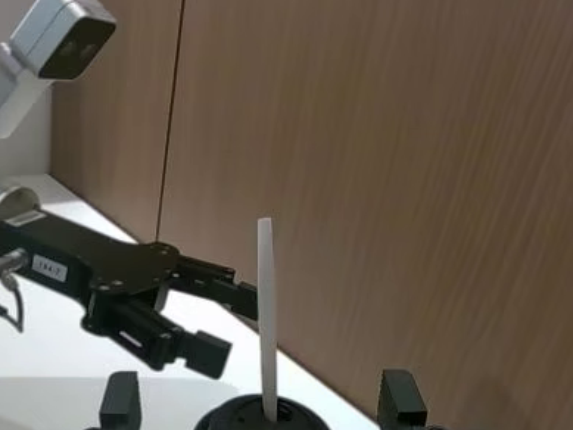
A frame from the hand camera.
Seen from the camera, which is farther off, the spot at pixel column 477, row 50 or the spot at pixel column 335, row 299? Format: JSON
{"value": "spot at pixel column 335, row 299"}
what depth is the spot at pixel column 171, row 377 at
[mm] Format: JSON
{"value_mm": 508}
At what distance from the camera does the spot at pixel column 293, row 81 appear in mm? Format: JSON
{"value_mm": 547}
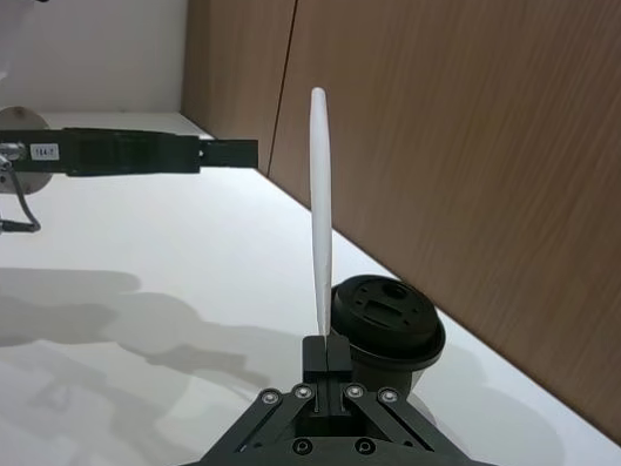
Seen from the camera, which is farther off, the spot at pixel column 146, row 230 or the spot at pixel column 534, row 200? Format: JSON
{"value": "spot at pixel column 146, row 230"}
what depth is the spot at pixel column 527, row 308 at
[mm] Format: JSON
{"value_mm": 440}
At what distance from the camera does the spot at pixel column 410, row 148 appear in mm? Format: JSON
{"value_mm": 520}
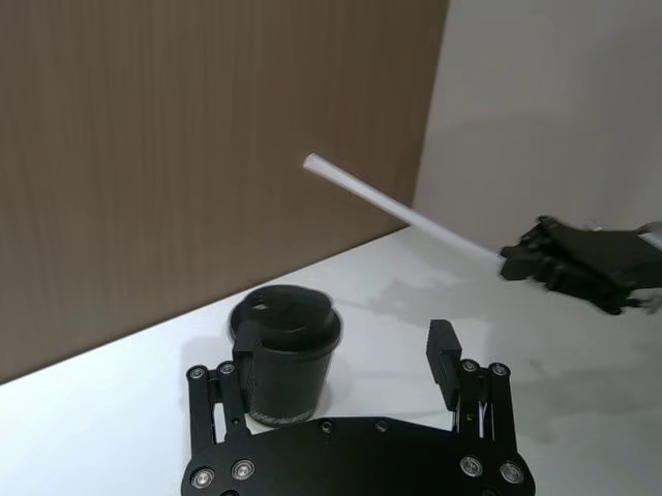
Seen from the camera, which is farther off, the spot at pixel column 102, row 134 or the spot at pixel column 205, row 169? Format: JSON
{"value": "spot at pixel column 205, row 169"}
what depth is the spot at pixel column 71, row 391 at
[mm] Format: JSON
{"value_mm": 339}
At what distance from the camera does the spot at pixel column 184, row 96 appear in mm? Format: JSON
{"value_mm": 369}
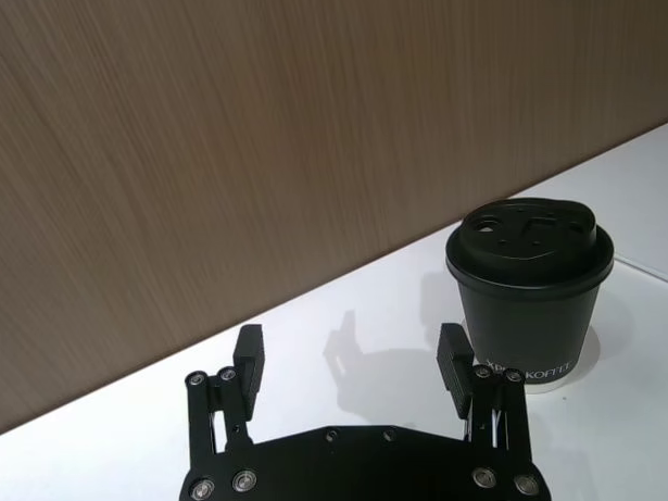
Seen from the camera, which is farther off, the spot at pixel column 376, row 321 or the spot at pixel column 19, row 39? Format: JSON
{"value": "spot at pixel column 376, row 321"}
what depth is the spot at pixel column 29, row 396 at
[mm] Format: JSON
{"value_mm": 341}
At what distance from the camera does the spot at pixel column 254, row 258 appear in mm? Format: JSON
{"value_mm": 386}
